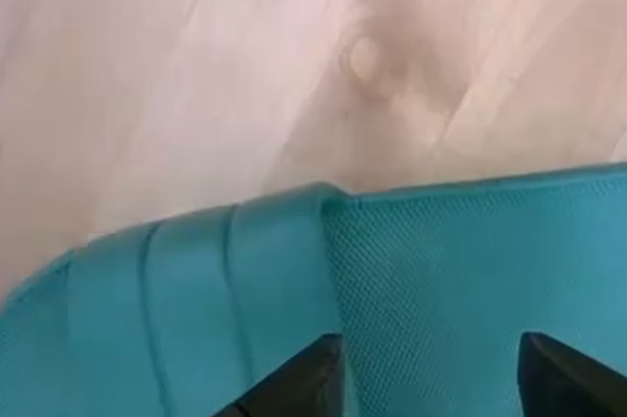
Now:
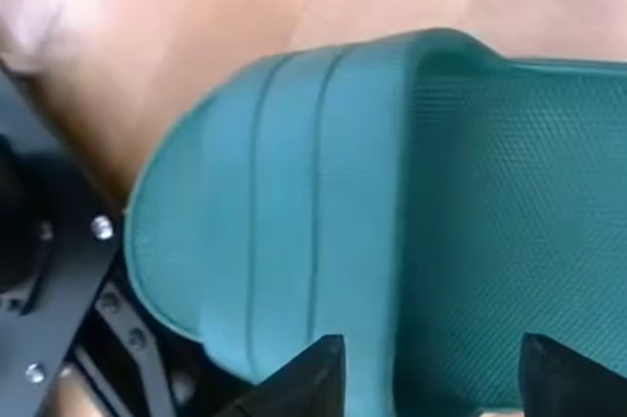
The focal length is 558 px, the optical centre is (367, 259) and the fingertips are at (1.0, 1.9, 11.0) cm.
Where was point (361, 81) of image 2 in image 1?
[268, 237]
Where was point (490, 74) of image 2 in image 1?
[344, 210]
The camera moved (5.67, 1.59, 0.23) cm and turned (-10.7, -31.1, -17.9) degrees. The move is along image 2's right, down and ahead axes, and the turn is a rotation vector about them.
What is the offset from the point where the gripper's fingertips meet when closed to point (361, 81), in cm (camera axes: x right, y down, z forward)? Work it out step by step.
Same point in image 1: (268, 237)
Lens distortion: small
With the camera's turn undone = (268, 237) rotated by (10.7, 31.1, 17.9) degrees = (610, 144)
Parallax in x = 610 − 361 = 249 px
Pixels from centre = 610 − 367 = 243 px
Depth = (focal length × move right − pixels from centre × move ahead) / parallax = (558 × 5.67 − 243 × 0.23) / 249 = (3163.86 − 55.89) / 249 = 3107.97 / 249 = 12.5 cm
Right of the camera = (x − centre x) × depth / focal length = (361 − 367) × 12.5 / 558 = -0.1 cm
Down from the camera = (y − centre y) × depth / focal length = (81 − 259) × 12.5 / 558 = -4.0 cm
Offset = (right, down, depth) − fingertips = (-0.1, -4.0, 12.5) − (1.0, 1.9, 11.0) = (-1.1, -5.9, 1.5) cm
Would closing now pinch that exact spot? no
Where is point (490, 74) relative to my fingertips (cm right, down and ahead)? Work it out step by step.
Same point in image 1: (344, 210)
Lens distortion: small
With the camera's turn undone = (344, 210) rotated by (10.7, 31.1, 17.9) degrees = (714, 134)
Parallax in x = 714 − 490 = 224 px
Pixels from centre = 714 − 367 = 347 px
Depth = (focal length × move right − pixels from centre × move ahead) / parallax = (558 × 5.67 − 347 × 0.23) / 224 = (3163.86 − 79.81) / 224 = 3084.05 / 224 = 13.8 cm
Right of the camera = (x − centre x) × depth / focal length = (490 − 367) × 13.8 / 558 = 3.0 cm
Down from the camera = (y − centre y) × depth / focal length = (74 − 259) × 13.8 / 558 = -4.6 cm
Offset = (right, down, depth) − fingertips = (3.0, -4.6, 13.8) − (1.0, 1.9, 11.0) = (2.0, -6.5, 2.8) cm
Would closing now pinch that exact spot? no
